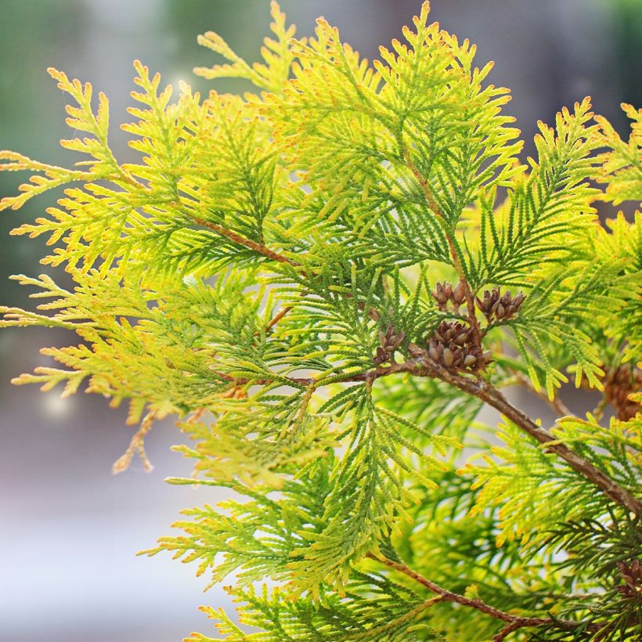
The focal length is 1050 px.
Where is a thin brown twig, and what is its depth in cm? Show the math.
Location: (245, 242)
Edges: (192, 217), (300, 266)
Size in pixels = sqrt((300 - 192)**2 + (266 - 217)**2) = 119 px
True size ~ 4.0 cm
Distance = focal length * true size / size in pixels = 1050 * 4.0 / 119 = 35.3 cm
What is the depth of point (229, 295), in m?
0.36
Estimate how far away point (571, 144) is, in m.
0.35
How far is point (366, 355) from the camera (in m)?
0.35
